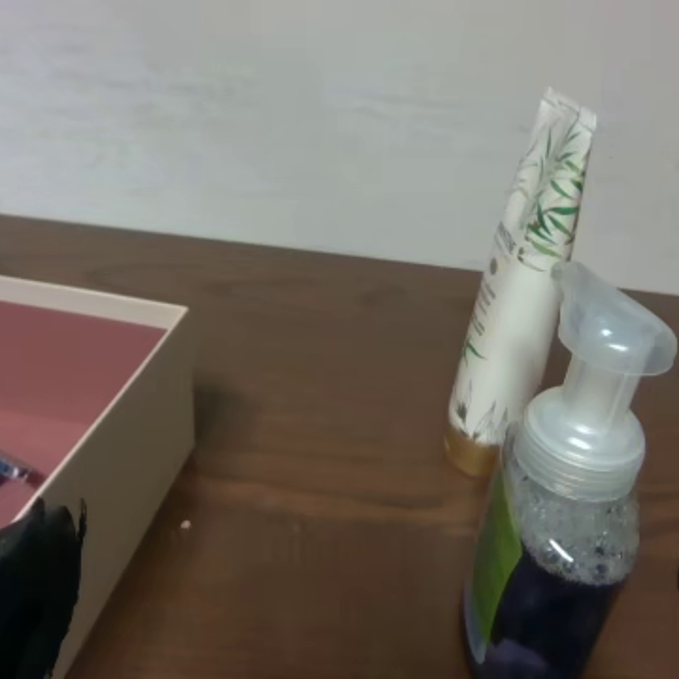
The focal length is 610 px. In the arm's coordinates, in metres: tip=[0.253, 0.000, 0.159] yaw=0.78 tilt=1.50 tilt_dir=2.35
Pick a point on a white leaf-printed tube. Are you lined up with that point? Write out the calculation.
White leaf-printed tube: pixel (502, 361)
Going straight down, the gripper lands: below the picture
Gap right in the picture: about 0.069 m
Gap up in the picture: about 0.208 m
Picture right, in the arm's axes = (cos(yaw), sin(yaw)) = (cos(0.78), sin(0.78)) = (0.711, 0.703)
Picture up, in the arm's axes = (-sin(yaw), cos(yaw)) = (-0.703, 0.711)
Move = gap right * picture right + gap up * picture up = 0.069 * (0.711, 0.703) + 0.208 * (-0.703, 0.711) = (-0.097, 0.196) m
New position = tip + move = (0.253, 0.000) + (-0.097, 0.196) = (0.156, 0.196) m
Distance to move = sqrt((-0.097)^2 + 0.196^2) = 0.219 m
Lined up (within 0.02 m)? 0.219 >= 0.02, so no
